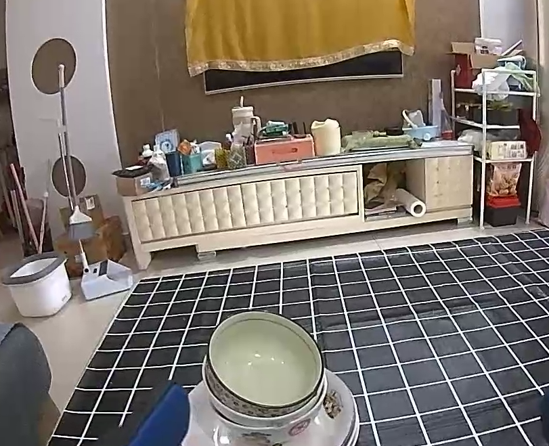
[request] dist the spot at pixel 457,442 to the spot at pixel 258,226 (feet)? Format: JSON
[reply] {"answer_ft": 5.3}
[request] dist the spot at pixel 250,216 to the spot at pixel 44,327 (feet)? Format: JSON
[reply] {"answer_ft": 3.5}
[request] dist the spot at pixel 264,45 to the spot at pixel 122,78 (feet)? Format: JSON
[reply] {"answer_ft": 2.5}
